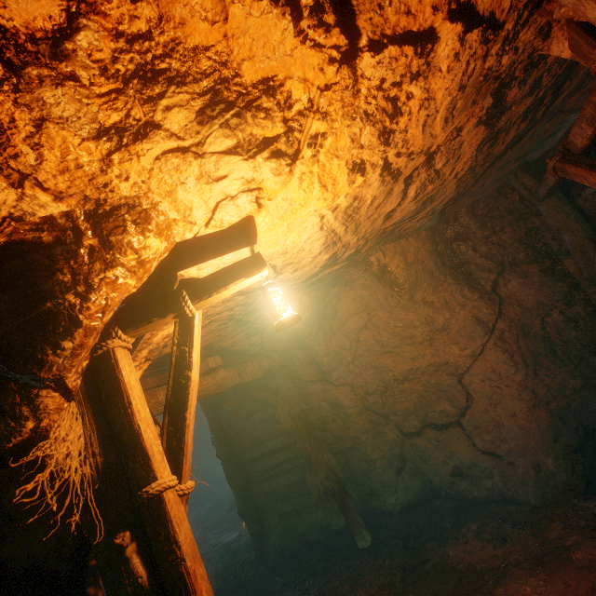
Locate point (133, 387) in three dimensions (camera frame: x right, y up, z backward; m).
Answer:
(-1.18, -0.64, -2.13)

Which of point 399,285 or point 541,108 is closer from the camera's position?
point 541,108

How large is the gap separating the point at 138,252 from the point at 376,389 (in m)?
5.44

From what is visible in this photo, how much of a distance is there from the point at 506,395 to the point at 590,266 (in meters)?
2.27

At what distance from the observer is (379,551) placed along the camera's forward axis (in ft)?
17.3

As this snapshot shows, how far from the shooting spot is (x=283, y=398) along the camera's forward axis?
6391 mm

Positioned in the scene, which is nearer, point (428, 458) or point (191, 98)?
point (191, 98)

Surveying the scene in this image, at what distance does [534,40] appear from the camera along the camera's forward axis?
2205 millimetres

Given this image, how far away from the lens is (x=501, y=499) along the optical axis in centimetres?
494

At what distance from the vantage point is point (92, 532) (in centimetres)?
180

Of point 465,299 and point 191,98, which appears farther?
point 465,299

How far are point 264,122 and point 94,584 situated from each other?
427 cm

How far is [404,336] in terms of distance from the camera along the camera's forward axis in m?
5.64

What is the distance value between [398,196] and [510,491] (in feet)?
16.6

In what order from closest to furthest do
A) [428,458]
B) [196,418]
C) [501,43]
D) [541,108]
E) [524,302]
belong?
[501,43] < [541,108] < [524,302] < [428,458] < [196,418]

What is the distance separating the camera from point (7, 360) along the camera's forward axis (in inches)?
66.5

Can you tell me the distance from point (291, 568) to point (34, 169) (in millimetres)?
7939

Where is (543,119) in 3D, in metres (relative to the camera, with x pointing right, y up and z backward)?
(2.93, 2.13, -3.55)

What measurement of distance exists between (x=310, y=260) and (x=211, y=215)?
1686mm

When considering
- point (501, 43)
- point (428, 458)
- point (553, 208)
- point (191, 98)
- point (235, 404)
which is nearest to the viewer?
point (191, 98)

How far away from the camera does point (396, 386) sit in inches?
232

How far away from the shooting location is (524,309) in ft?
16.4

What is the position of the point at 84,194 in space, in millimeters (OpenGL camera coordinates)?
(-1128, 548, -1572)
